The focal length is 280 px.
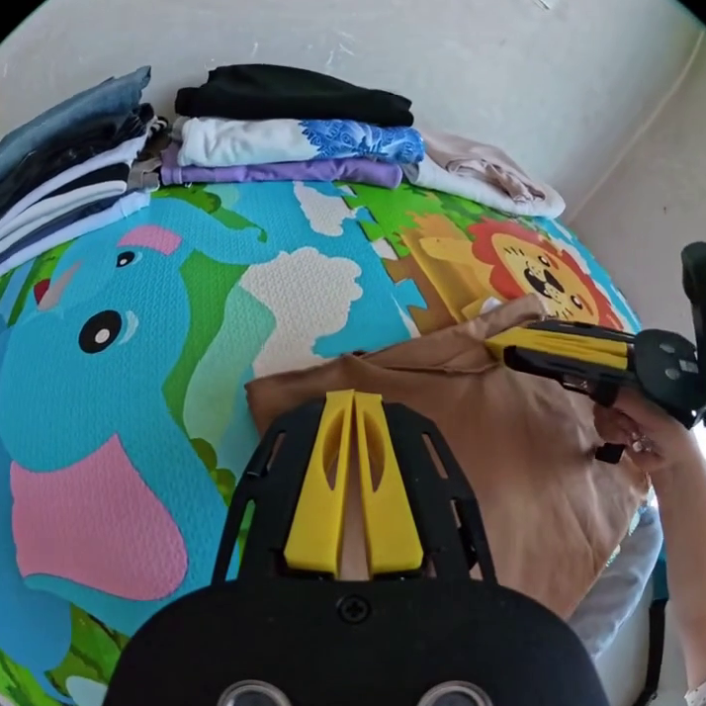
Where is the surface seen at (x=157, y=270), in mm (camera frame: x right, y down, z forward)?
(-212, -96, 258)

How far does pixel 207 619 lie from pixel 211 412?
0.582ft

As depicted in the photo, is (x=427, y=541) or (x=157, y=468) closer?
(x=427, y=541)

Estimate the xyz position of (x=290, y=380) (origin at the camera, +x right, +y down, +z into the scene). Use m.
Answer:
(-0.050, 0.021, 0.219)

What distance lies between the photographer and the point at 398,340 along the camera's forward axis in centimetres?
27.2

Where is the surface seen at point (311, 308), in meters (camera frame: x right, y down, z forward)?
(-0.040, -0.043, 0.271)

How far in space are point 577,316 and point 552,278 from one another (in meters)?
0.094

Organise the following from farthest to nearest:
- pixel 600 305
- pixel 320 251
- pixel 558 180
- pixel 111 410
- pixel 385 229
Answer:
1. pixel 558 180
2. pixel 600 305
3. pixel 385 229
4. pixel 320 251
5. pixel 111 410

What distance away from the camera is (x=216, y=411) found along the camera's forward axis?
7.68 inches

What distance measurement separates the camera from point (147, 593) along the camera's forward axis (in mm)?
109

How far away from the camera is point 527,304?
1.008 ft

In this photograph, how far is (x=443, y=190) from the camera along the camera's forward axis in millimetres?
522

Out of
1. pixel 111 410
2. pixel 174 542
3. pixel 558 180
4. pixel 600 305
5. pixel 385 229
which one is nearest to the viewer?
pixel 174 542

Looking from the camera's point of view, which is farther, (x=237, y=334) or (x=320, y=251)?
(x=320, y=251)

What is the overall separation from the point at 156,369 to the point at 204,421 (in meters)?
0.067

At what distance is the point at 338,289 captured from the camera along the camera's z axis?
0.965 feet

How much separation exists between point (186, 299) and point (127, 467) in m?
0.163

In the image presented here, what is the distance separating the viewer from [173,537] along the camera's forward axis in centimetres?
13.8

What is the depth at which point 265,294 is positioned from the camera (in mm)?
269

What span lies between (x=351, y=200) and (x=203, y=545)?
1.552ft

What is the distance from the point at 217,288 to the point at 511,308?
323mm

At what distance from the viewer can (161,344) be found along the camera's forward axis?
0.214 metres

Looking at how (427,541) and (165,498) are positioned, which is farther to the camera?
(165,498)
